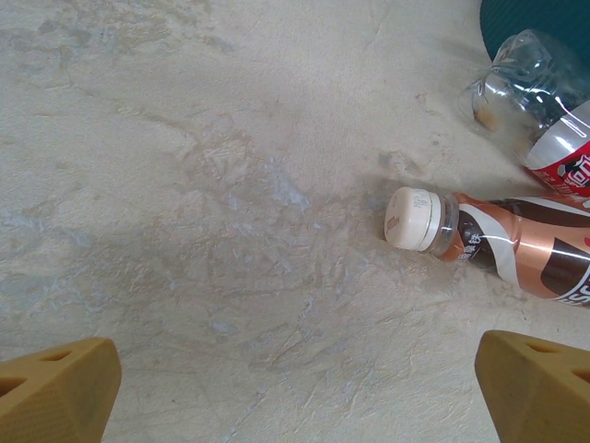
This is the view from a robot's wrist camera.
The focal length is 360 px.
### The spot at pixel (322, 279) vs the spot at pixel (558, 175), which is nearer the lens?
spot at pixel (322, 279)

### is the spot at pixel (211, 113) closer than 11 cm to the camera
No.

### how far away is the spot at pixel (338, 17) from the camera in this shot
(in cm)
25.0

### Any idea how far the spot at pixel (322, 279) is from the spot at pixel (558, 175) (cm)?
16.5

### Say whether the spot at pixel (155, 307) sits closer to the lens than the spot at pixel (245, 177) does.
Yes.

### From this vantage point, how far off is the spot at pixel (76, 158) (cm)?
17.1

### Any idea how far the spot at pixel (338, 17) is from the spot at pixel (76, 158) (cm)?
19.3

